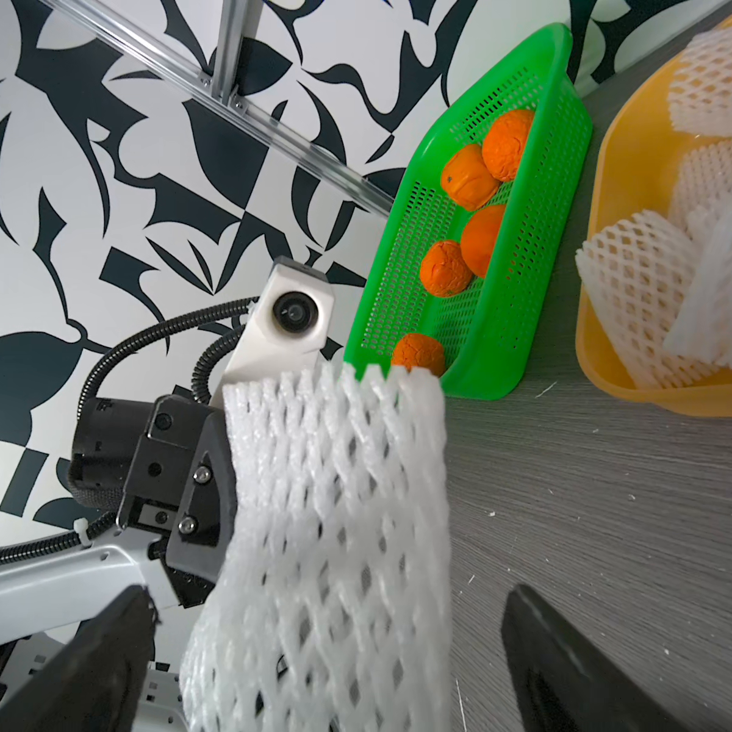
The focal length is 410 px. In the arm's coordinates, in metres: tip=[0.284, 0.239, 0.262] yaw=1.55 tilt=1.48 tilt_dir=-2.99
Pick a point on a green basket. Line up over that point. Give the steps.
Green basket: at (483, 324)
Going straight down, the gripper lands: right of the picture
Gap right in the picture ≈ -0.009 m
Gap up in the picture ≈ 0.243 m
Picture right, in the arm's axes = (cos(yaw), sin(yaw)) = (cos(1.55), sin(1.55)) = (0.021, 1.000)
Picture up, in the arm's axes = (-sin(yaw), cos(yaw)) = (-1.000, 0.021)
Move = gap right × picture right + gap up × picture up = -0.009 × (0.021, 1.000) + 0.243 × (-1.000, 0.021) = (-0.243, -0.004) m
Goal = tip + move = (0.284, 0.239) + (-0.243, -0.004) = (0.041, 0.235) m
Length of the move = √((-0.243)² + (-0.004)²) = 0.243 m
Already lined up (within 0.02 m)? 0.243 ≥ 0.02, so no
